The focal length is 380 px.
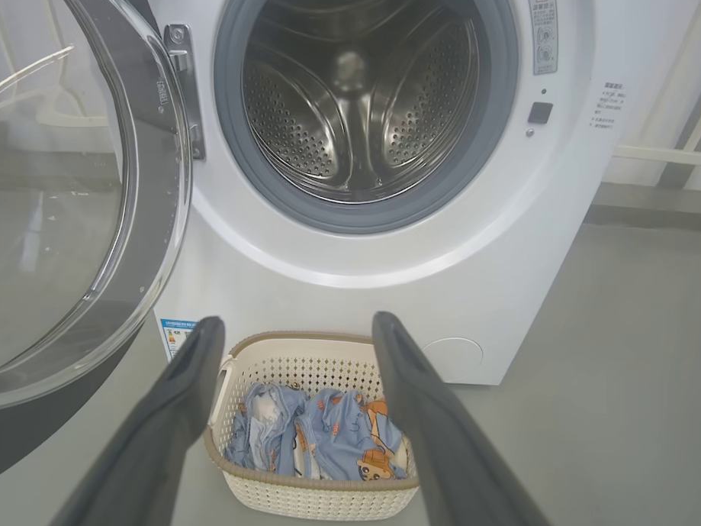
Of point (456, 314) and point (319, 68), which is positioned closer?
point (319, 68)

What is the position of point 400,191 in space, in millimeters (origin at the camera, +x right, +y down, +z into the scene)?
(63, -94, 504)

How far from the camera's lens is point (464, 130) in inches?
17.95

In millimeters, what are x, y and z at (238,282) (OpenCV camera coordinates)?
(-162, 28, 531)

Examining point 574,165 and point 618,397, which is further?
point 618,397

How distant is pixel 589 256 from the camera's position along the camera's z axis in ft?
3.822

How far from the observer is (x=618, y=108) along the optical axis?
16.76 inches

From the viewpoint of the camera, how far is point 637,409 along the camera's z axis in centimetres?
70.4

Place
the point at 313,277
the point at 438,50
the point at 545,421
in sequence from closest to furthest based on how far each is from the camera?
the point at 438,50
the point at 313,277
the point at 545,421

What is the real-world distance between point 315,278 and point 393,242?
120mm

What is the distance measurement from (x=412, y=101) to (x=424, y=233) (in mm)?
169

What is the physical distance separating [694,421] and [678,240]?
0.848m

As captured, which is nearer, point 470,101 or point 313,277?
point 470,101

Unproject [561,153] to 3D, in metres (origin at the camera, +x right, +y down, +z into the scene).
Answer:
(0.238, -0.125, 0.452)

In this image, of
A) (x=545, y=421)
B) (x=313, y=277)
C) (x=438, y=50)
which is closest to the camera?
(x=438, y=50)

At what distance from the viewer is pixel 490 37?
1.290 ft

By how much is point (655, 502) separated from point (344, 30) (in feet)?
2.469

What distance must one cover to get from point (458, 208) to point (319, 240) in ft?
0.605

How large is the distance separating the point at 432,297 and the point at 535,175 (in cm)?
20.6

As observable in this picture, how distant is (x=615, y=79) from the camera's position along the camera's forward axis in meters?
0.409

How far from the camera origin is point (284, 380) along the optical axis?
60.1 centimetres

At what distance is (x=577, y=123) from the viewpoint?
43.3 centimetres

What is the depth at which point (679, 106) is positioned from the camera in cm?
136.0
